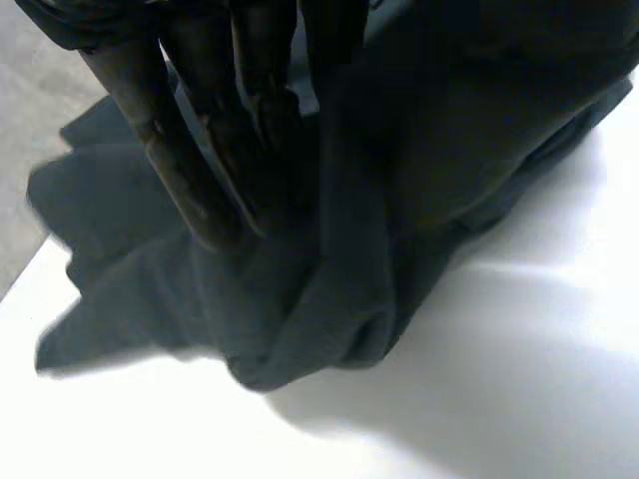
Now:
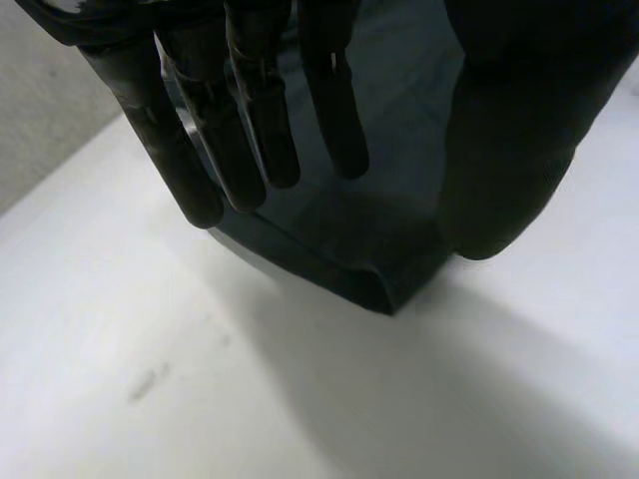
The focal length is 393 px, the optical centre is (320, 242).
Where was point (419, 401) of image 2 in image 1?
out of view
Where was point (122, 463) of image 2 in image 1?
out of view
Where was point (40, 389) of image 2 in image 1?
out of view
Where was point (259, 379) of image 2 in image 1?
out of view
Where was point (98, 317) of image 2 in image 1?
out of view
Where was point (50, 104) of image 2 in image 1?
out of view
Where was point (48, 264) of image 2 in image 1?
out of view
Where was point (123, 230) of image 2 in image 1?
[86, 396]
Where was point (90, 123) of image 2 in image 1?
[8, 263]
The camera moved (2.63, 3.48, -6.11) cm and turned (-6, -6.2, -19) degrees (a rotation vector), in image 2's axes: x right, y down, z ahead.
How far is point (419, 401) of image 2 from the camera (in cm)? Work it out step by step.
Same point in image 1: out of view, so can't triangulate
Depth ≈ 14.8 cm
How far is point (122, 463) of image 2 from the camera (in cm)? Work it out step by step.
Same point in image 1: out of view, so can't triangulate
Depth ≈ 18.3 cm
